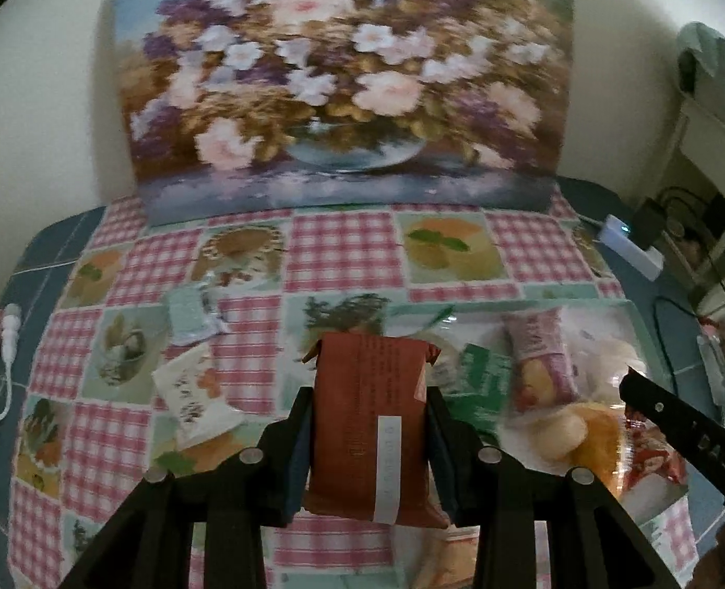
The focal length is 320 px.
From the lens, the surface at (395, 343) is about 11.4 centimetres away.
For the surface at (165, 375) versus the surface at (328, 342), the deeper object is the surface at (165, 375).
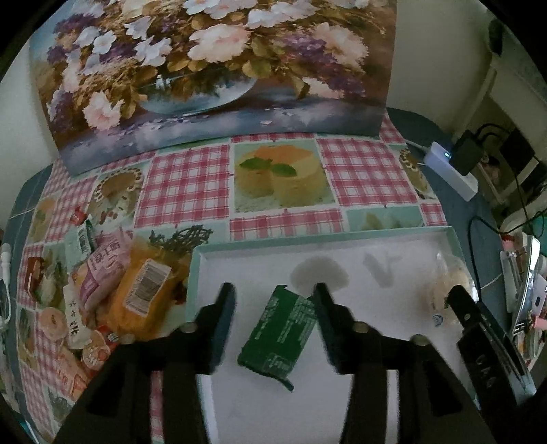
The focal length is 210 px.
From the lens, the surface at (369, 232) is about 18.7 centimetres away.
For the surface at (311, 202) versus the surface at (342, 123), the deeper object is the surface at (342, 123).
